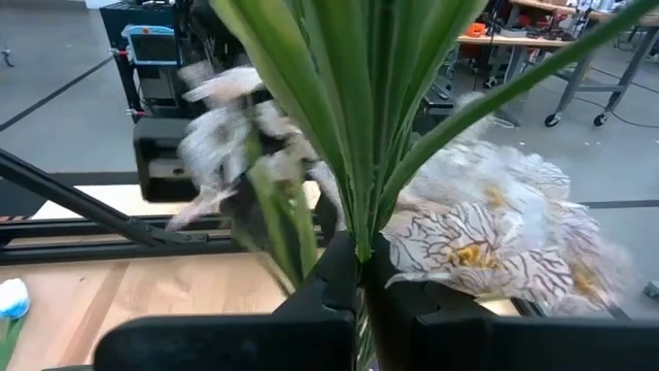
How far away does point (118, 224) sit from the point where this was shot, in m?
0.444 meters
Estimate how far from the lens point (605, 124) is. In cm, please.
337.3 centimeters
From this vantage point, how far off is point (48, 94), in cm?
288.4 centimeters
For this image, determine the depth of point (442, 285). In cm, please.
7.0 centimeters
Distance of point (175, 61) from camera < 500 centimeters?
yes
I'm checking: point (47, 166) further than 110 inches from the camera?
no
